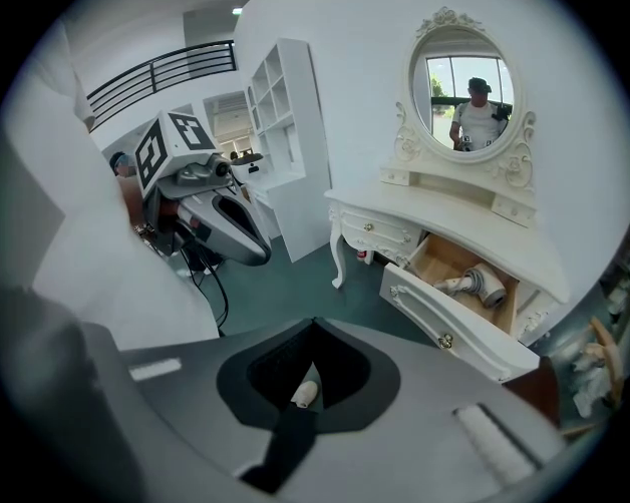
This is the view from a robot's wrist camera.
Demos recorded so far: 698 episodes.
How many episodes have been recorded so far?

698 episodes

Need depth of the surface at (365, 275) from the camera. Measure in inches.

approx. 50.0 inches

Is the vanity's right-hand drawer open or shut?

It's open, pulled well out from the vanity.

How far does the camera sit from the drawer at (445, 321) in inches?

approx. 9.3 inches

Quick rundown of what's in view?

A white vanity with an oval mirror stands against the wall, with a hair dryer in its pulled-out drawer. Another gripper with black-and-white markers is on the left, near a tall white shelf unit and a black railing. The mirror shows a person in a cap and a white top.

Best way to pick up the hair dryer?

Grip it firmly around the handle or body and lift it straight up so it clears the sides around it.

